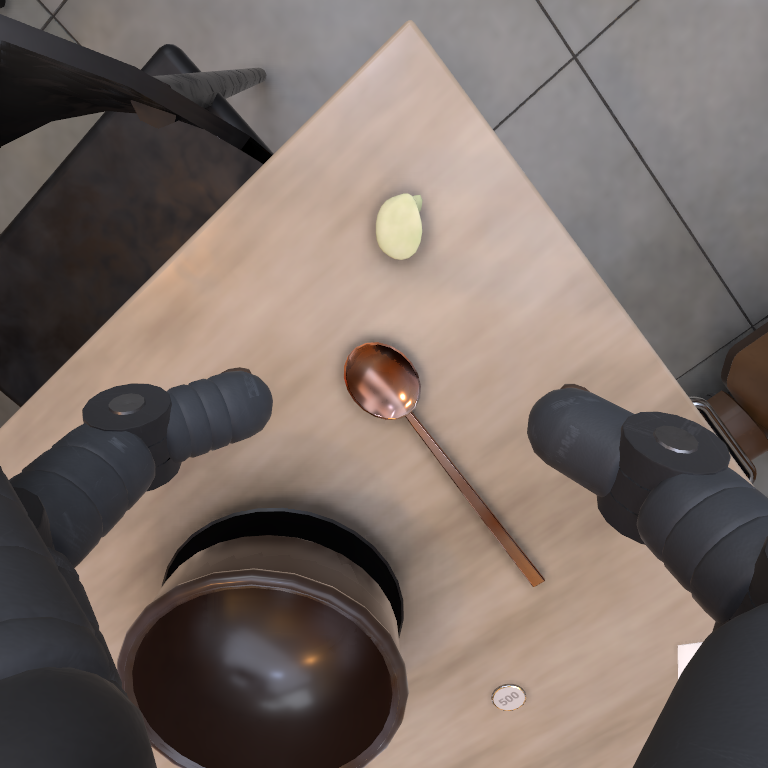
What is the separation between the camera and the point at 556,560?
15.04 inches

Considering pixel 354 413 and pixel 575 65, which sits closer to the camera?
pixel 354 413

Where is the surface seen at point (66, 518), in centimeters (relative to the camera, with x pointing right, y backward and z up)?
(-5.0, -8.8, -2.1)

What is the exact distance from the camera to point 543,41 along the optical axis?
906 mm

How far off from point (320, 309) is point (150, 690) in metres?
0.25

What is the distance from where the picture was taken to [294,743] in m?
0.36

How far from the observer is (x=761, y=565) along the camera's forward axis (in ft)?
0.27

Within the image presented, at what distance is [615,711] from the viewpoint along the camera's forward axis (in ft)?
1.41

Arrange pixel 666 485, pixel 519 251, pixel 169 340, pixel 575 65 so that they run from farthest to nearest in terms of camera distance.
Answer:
pixel 575 65 > pixel 169 340 > pixel 519 251 > pixel 666 485

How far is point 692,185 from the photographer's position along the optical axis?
3.217ft

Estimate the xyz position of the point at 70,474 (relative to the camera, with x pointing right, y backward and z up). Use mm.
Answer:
(-52, -92, -15)

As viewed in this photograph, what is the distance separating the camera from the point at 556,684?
1.383ft

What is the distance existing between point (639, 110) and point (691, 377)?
510mm

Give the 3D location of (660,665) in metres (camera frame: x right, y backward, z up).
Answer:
(0.205, -0.414, -0.209)

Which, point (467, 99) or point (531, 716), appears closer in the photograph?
point (467, 99)

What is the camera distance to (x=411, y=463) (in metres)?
0.36

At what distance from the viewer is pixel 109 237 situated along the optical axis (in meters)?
0.58

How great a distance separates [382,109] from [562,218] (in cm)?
80.1

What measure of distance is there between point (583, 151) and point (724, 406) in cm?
52.2

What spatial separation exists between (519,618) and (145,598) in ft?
0.88

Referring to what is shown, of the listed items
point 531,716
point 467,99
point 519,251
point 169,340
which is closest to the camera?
point 467,99

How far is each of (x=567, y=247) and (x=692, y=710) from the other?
275 millimetres

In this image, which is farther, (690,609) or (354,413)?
(690,609)
